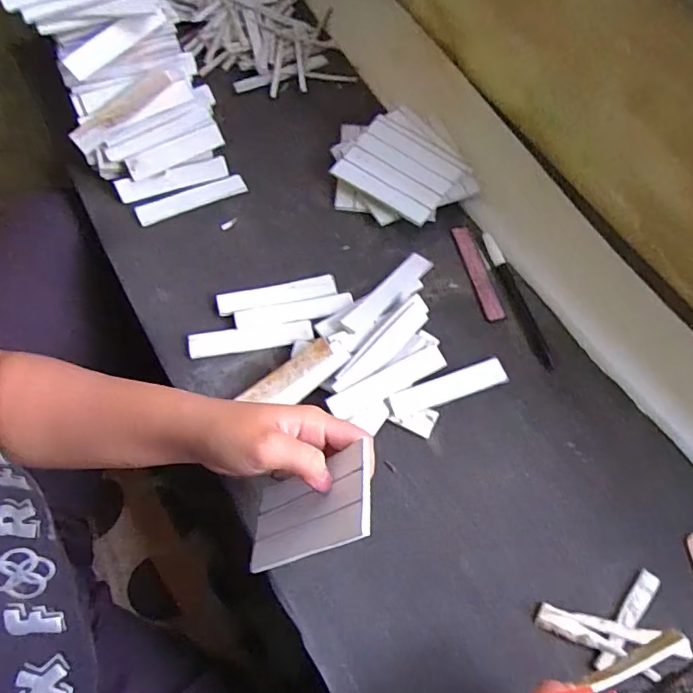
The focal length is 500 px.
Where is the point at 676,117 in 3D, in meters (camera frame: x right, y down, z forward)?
(0.275, -0.191, 0.422)

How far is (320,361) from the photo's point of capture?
420 millimetres

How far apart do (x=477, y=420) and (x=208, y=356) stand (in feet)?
0.775

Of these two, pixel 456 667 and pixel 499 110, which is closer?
pixel 456 667

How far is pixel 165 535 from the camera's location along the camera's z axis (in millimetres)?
555

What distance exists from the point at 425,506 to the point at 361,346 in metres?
0.140

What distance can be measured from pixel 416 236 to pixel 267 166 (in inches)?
6.89

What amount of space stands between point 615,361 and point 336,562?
0.300 meters

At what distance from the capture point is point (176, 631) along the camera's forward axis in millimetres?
507

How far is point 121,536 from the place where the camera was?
543mm

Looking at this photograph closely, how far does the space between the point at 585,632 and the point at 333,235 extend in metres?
0.389

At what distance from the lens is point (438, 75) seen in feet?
2.042

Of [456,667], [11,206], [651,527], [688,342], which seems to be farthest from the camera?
[11,206]

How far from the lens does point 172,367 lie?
1.424ft

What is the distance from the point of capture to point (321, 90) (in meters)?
0.578

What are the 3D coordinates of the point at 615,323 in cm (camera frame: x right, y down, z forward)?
(25.0, -2.2, 46.9)

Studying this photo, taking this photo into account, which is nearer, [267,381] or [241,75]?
[267,381]

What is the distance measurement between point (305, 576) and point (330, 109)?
47.3 centimetres

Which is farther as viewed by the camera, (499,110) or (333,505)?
(499,110)

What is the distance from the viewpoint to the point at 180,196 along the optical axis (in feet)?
1.646

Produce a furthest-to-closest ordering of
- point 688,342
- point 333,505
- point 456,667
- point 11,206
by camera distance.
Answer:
point 11,206 → point 688,342 → point 456,667 → point 333,505

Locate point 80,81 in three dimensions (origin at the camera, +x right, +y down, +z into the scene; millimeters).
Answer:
(-247, -246, 468)

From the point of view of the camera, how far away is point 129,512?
0.558 metres
